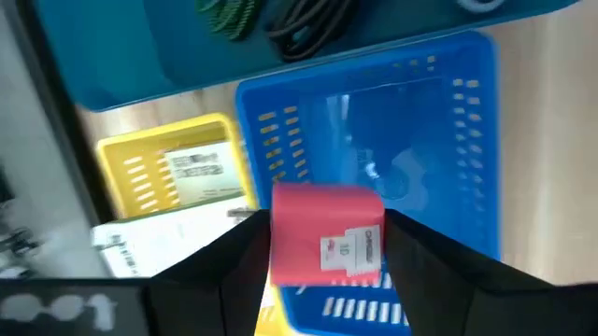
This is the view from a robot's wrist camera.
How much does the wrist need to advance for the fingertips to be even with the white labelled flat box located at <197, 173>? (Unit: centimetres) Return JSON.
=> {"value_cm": 11.8}
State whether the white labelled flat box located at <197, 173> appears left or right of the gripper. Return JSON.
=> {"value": "left"}
